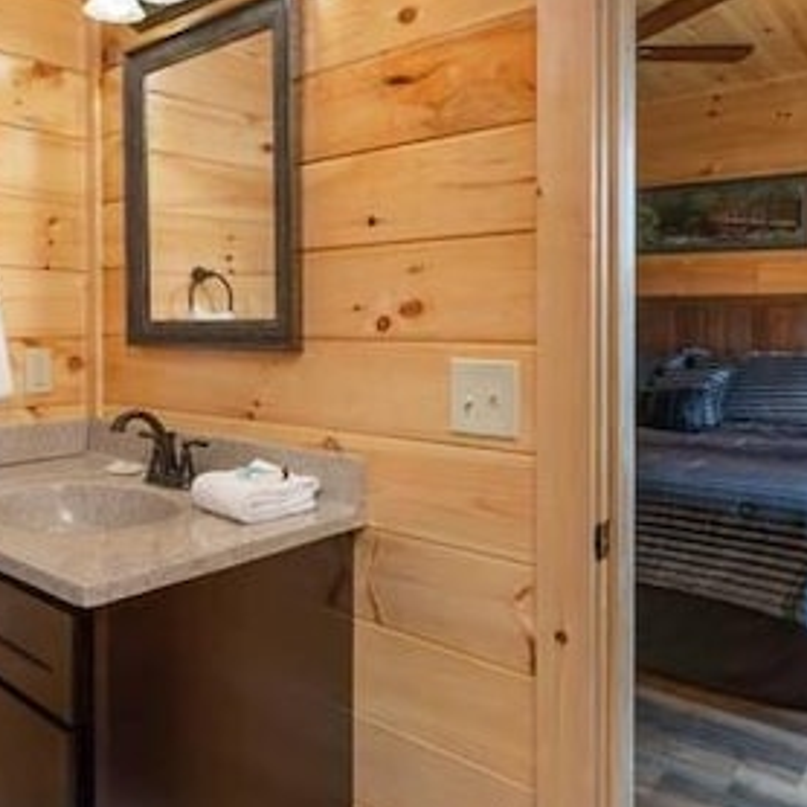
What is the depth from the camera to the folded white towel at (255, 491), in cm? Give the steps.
Opposite edges: (196, 507), (317, 477)
Actual span across the line of sight ≈ 21.1 cm
Apparent span = √((317 − 196)² + (507 − 477)²) = 125 px
Focal length ≈ 790 px
Distance from the camera = focal length × actual span ÷ apparent span = 790 × 21.1 ÷ 125 = 133.4 cm
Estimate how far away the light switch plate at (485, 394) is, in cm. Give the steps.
Opposite edges: (485, 359), (486, 438)
Actual span across the line of sight ≈ 12.3 cm
Apparent span = √((486 − 485)² + (438 − 359)²) = 79 px
Distance from the camera = focal length × actual span ÷ apparent span = 790 × 12.3 ÷ 79 = 123.0 cm
